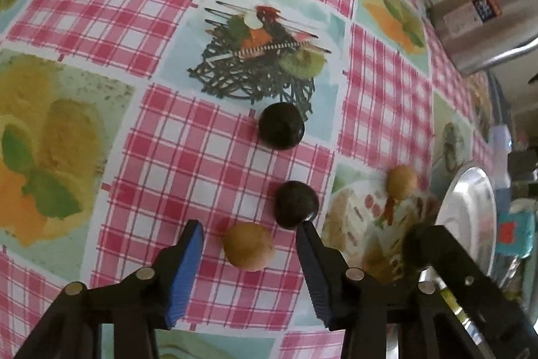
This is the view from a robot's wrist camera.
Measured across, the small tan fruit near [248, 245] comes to 2.4 cm.
